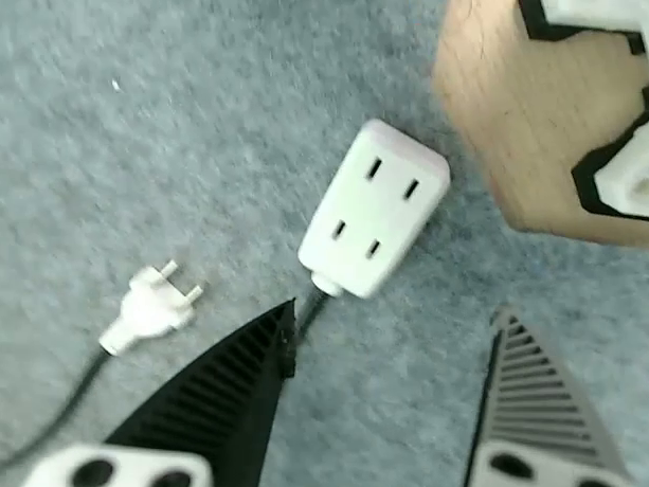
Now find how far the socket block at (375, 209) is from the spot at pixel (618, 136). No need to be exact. 3 inches
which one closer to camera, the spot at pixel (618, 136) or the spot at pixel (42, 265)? The spot at pixel (618, 136)
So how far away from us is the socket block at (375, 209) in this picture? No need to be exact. 6 inches
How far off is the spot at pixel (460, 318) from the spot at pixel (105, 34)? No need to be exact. 6 inches
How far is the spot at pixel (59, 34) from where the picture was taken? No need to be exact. 6 inches
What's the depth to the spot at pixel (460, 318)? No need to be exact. 7 inches
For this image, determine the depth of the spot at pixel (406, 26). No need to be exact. 6 inches
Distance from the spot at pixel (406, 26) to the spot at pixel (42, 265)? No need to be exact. 6 inches
